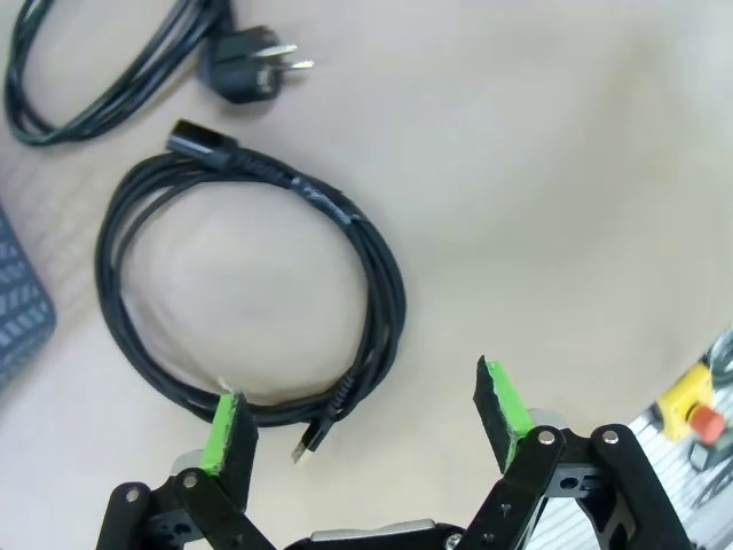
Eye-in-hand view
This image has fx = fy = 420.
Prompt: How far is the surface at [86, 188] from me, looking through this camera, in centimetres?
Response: Roughly 19.5 centimetres.

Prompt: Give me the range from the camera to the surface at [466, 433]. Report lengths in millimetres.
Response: Roughly 246 millimetres from the viewpoint.

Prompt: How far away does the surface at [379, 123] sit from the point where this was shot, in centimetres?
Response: Roughly 20.0 centimetres.

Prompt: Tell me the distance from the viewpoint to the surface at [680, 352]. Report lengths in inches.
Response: The camera is 9.8 inches from the surface at [680, 352].

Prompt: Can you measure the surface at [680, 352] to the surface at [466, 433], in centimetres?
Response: About 17.9 centimetres, straight-line.

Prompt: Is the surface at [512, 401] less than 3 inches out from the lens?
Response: No

